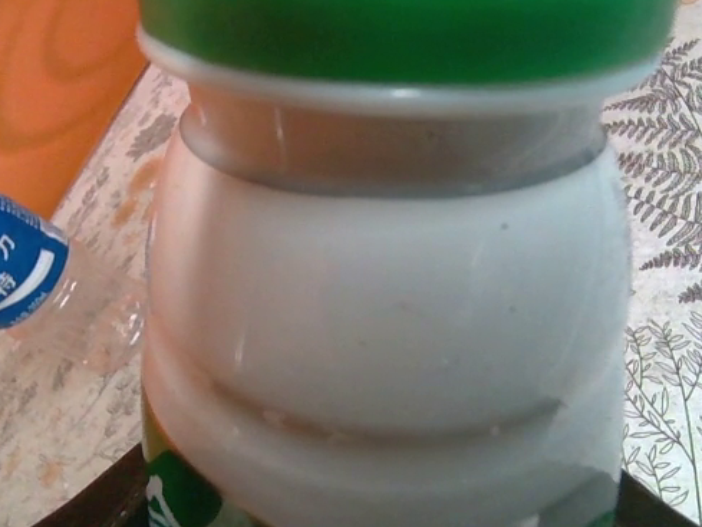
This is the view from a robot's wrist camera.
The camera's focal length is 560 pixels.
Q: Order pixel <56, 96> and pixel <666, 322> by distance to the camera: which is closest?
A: pixel <666, 322>
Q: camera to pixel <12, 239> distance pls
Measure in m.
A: approximately 0.287 m
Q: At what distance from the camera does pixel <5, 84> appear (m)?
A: approximately 0.556 m
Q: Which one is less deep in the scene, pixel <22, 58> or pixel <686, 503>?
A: pixel <686, 503>
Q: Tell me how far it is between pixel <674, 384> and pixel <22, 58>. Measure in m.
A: approximately 0.644 m
